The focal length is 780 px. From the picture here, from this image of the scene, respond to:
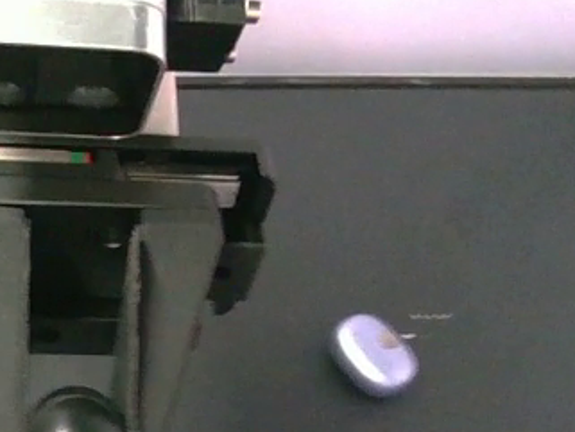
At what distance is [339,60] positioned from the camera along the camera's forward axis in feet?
2.817

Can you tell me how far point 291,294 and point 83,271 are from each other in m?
0.412

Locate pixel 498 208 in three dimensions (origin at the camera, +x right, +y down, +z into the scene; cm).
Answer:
(17.9, -0.5, 72.6)

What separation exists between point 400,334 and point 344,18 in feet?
1.171

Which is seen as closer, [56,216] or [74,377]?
[56,216]

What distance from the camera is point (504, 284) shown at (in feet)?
2.197

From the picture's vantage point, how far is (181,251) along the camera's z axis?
18.4 centimetres

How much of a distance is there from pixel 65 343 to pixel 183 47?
10.2 centimetres

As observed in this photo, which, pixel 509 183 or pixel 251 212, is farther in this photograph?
pixel 509 183

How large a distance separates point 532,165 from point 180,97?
1.090 ft

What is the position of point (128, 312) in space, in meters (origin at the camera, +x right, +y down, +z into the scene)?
(-0.037, 0.023, 0.178)

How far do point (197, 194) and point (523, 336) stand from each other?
50.0 cm

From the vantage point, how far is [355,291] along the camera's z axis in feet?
2.042

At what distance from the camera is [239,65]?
0.824m

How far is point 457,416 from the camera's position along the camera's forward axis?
1.882 feet

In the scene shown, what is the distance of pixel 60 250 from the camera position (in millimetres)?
189

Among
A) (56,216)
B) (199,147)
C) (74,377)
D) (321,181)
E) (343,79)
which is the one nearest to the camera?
(56,216)

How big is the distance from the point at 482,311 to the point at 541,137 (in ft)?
0.782

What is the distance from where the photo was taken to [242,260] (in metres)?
0.217

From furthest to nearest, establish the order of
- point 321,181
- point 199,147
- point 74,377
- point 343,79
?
point 343,79
point 321,181
point 74,377
point 199,147

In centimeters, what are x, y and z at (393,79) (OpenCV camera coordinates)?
(10.0, -13.4, 81.8)

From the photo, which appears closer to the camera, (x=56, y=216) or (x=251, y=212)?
(x=56, y=216)

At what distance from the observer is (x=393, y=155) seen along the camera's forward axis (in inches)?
29.01
